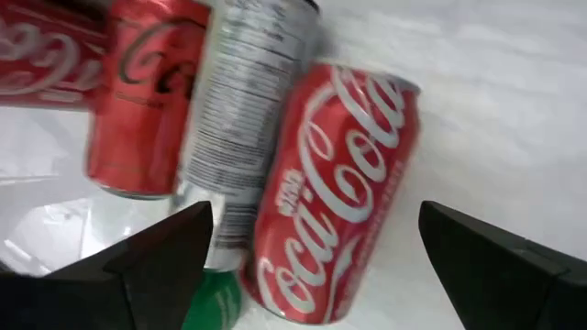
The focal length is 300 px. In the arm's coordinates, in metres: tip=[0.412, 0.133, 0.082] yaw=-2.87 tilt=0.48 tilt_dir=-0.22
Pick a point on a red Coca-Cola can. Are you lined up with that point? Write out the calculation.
Red Coca-Cola can: at (351, 126)
Spot straight below the gripper: (333, 206)
Offset right in the picture ≈ 0.007 m
Offset up in the picture ≈ 0.032 m
Picture right, in the arm's axes = (cos(yaw), sin(yaw)) = (cos(-2.87), sin(-2.87)) = (-0.963, -0.268)
Picture up, in the arm's axes = (-sin(yaw), cos(yaw)) = (0.268, -0.963)
Move = offset right × picture right + offset up × picture up = 0.007 × (-0.963, -0.268) + 0.032 × (0.268, -0.963) = (0.002, -0.033) m
Goal = tip + move = (0.412, 0.133) + (0.002, -0.033) = (0.414, 0.100) m
Distance to move = √(0.002² + (-0.033)²) = 0.033 m
Lined up (within 0.02 m)? 0.033 ≥ 0.02, so no
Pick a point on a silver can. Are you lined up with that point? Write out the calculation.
Silver can: at (263, 31)
Spot straight below the gripper: (333, 206)
Offset right in the picture ≈ -0.039 m
Offset up in the picture ≈ 0.077 m
Picture right, in the arm's axes = (cos(yaw), sin(yaw)) = (cos(-2.87), sin(-2.87)) = (-0.963, -0.268)
Picture up, in the arm's axes = (-sin(yaw), cos(yaw)) = (0.268, -0.963)
Move = offset right × picture right + offset up × picture up = -0.039 × (-0.963, -0.268) + 0.077 × (0.268, -0.963) = (0.058, -0.064) m
Goal = tip + move = (0.412, 0.133) + (0.058, -0.064) = (0.470, 0.069) m
Distance to move = √(0.058² + (-0.064)²) = 0.086 m
Lined up (within 0.02 m)? 0.086 ≥ 0.02, so no
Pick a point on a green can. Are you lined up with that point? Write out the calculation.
Green can: at (216, 302)
Spot straight below the gripper: (333, 206)
Offset right in the picture ≈ -0.081 m
Offset up in the picture ≈ -0.077 m
Picture right, in the arm's axes = (cos(yaw), sin(yaw)) = (cos(-2.87), sin(-2.87)) = (-0.963, -0.268)
Picture up, in the arm's axes = (-sin(yaw), cos(yaw)) = (0.268, -0.963)
Move = offset right × picture right + offset up × picture up = -0.081 × (-0.963, -0.268) + (-0.077) × (0.268, -0.963) = (0.057, 0.096) m
Goal = tip + move = (0.412, 0.133) + (0.057, 0.096) = (0.469, 0.229) m
Distance to move = √(0.057² + 0.096²) = 0.112 m
Lined up (within 0.02 m)? 0.112 ≥ 0.02, so no
